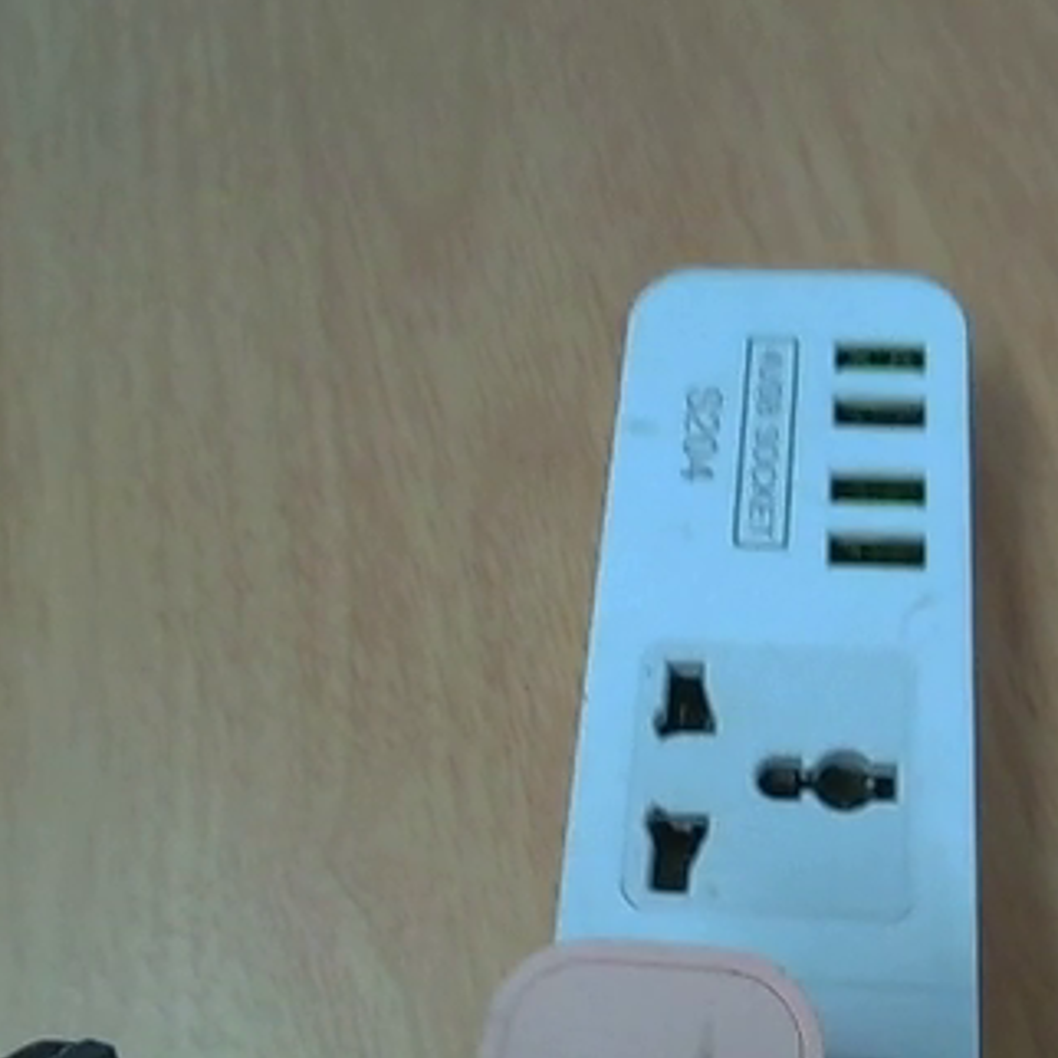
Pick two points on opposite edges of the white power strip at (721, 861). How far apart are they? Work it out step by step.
Physical size ≈ 4.8 cm
Edges: (565, 864), (973, 858)
Size in pixels = √((973 - 565)² + (864 - 858)²) = 408 px
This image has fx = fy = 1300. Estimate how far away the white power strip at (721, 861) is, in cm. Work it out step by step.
Distance = focal length · physical size / size in pixels = 1300 · 4.8 / 408 = 15.3 cm
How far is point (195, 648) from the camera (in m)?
0.202
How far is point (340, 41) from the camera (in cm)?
25.8
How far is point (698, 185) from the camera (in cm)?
23.7
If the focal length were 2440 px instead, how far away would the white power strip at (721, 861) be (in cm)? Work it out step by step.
Distance = focal length · physical size / size in pixels = 2440 · 4.8 / 408 = 28.7 cm
